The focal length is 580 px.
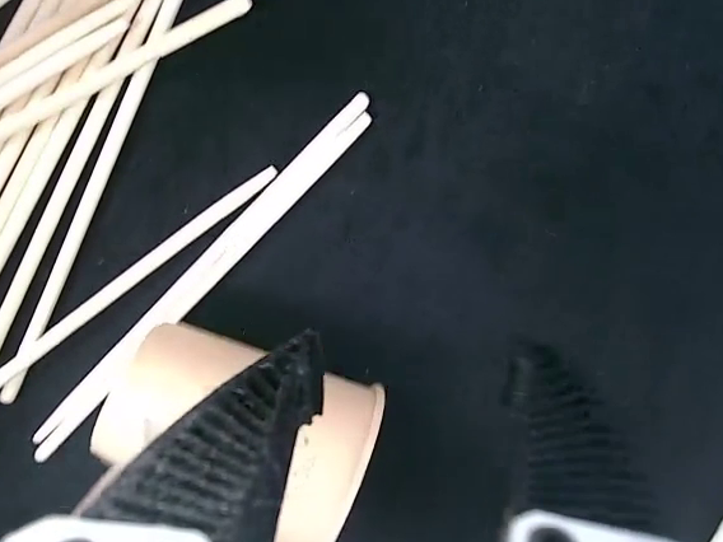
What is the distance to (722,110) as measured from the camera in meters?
0.23

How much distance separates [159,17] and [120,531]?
0.605ft

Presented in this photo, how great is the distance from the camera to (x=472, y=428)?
0.812ft

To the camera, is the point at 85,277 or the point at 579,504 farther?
the point at 85,277

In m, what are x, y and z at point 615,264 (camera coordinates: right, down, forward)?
(0.103, -0.003, 0.235)

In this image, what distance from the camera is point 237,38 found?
212 mm

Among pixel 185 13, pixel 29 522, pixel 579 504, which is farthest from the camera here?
pixel 29 522

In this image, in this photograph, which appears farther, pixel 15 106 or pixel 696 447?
pixel 696 447

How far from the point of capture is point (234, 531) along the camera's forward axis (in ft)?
0.27

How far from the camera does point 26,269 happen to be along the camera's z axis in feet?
0.72

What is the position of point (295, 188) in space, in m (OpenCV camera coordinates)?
(-0.025, -0.032, 0.223)

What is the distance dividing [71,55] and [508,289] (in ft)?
0.61

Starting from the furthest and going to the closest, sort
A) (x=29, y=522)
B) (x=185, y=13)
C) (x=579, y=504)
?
(x=29, y=522) > (x=185, y=13) > (x=579, y=504)

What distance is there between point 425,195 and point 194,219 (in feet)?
0.30

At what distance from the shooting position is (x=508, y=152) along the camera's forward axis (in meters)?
0.22

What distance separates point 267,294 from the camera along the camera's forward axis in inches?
9.10

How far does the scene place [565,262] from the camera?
0.768 feet

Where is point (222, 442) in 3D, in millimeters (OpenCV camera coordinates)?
(-24, 29, 98)

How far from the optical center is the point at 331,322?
23.5cm

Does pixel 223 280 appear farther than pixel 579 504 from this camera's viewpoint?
Yes

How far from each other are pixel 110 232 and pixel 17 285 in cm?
4.1

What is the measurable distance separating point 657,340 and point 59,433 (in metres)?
0.25

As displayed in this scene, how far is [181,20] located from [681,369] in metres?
0.24
